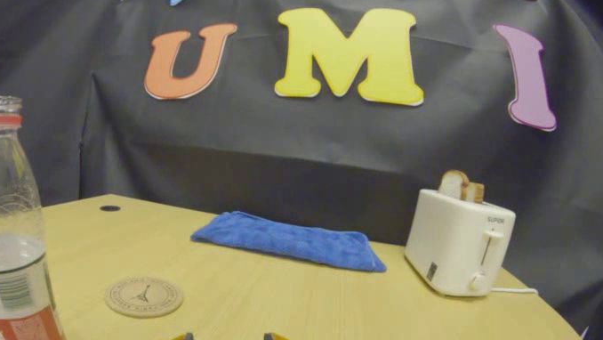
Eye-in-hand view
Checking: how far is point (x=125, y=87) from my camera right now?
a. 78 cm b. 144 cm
a
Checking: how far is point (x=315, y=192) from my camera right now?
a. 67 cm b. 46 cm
a
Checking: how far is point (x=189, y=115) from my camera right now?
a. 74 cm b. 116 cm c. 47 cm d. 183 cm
a
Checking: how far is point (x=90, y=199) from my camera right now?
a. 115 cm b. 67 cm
b
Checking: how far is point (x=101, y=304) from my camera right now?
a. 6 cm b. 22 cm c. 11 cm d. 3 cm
b
